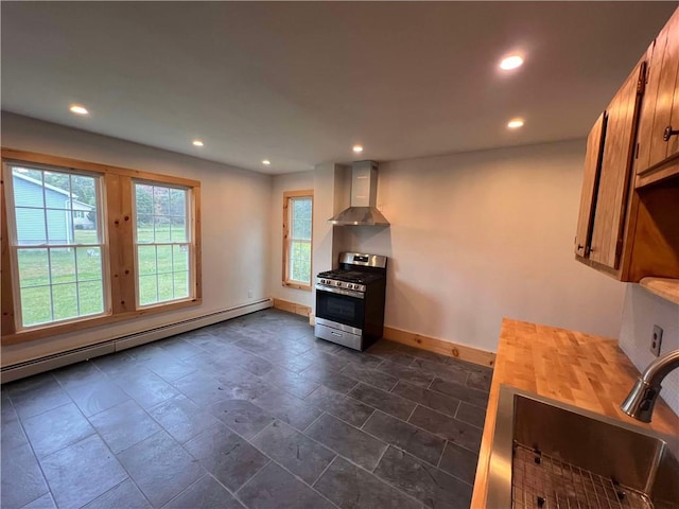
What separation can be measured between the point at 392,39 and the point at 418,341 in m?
3.40

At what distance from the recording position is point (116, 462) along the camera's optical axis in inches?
71.9

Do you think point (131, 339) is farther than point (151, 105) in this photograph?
Yes

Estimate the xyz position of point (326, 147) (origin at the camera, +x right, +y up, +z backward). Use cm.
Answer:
(-16, 129, -331)

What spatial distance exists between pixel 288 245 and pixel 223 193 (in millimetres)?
1417

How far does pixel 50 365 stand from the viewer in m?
2.85

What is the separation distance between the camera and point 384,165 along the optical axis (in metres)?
3.90

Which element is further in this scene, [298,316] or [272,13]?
[298,316]

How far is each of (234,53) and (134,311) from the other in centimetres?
338

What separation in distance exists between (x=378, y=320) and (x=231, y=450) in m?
2.40

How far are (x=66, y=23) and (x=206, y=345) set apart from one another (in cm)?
328

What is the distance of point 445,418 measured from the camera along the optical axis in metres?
2.36

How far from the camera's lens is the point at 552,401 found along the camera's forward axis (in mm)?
1181

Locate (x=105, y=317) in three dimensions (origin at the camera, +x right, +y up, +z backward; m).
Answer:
(-2.78, -0.75, -3.26)

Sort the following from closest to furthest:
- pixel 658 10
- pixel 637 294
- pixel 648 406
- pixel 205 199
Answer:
pixel 648 406
pixel 658 10
pixel 637 294
pixel 205 199

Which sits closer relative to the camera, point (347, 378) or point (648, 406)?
point (648, 406)

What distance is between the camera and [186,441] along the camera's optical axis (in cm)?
202

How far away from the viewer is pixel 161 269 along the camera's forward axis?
151 inches

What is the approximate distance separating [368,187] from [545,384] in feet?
9.95

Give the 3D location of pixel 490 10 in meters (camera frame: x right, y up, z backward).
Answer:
(0.65, 1.04, -1.17)

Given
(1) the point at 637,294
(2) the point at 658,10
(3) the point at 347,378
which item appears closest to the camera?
(2) the point at 658,10

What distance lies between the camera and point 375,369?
315cm

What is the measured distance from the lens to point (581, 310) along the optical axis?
9.21 ft
